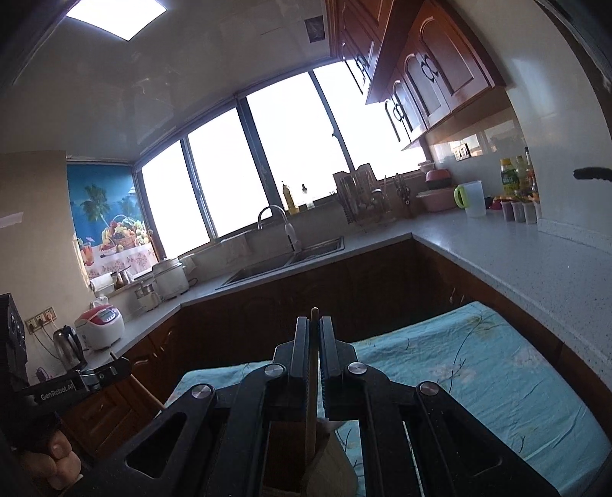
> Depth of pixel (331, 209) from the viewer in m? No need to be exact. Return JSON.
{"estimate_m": 1.6}
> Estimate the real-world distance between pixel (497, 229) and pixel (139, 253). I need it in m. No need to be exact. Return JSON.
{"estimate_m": 2.5}
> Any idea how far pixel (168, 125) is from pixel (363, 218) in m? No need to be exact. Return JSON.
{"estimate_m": 1.9}
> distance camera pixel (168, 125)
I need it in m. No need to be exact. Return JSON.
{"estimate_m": 1.6}
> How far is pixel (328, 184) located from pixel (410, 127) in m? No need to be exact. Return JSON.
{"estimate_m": 0.8}
